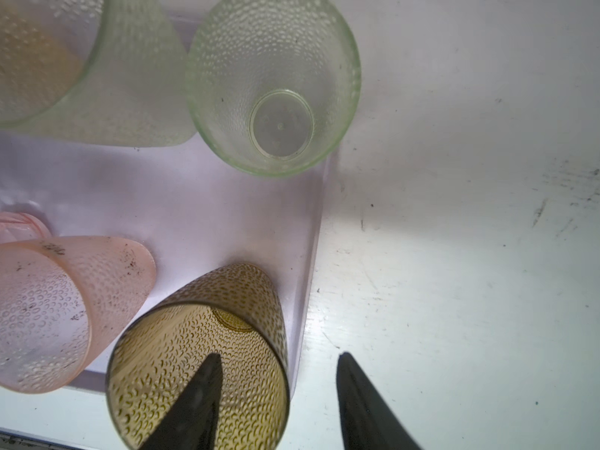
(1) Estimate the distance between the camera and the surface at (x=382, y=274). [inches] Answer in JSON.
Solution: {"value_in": 7.8}
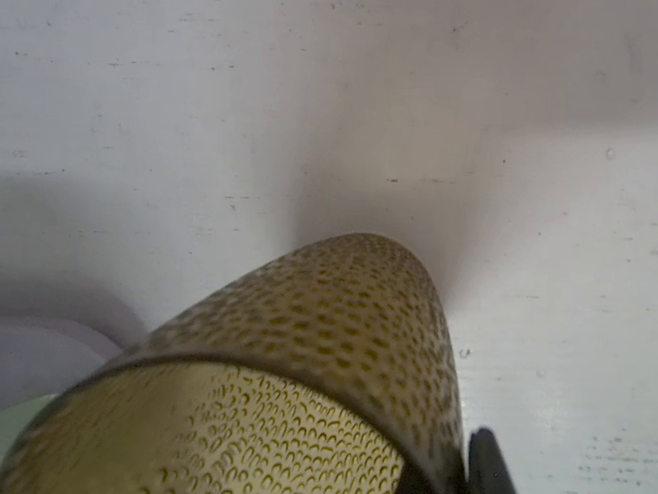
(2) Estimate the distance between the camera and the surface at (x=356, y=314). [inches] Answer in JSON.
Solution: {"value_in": 3.8}
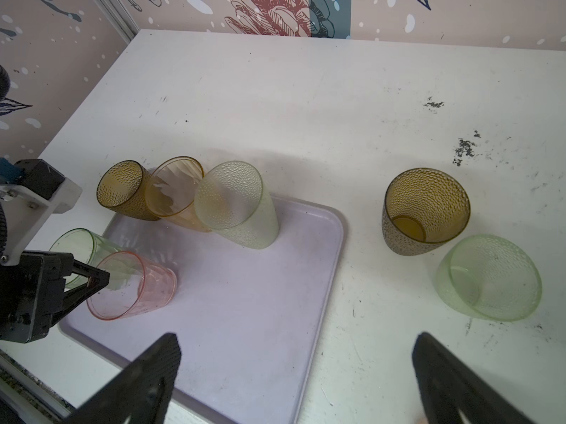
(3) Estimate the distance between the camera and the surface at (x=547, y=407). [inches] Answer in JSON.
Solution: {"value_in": 8.7}
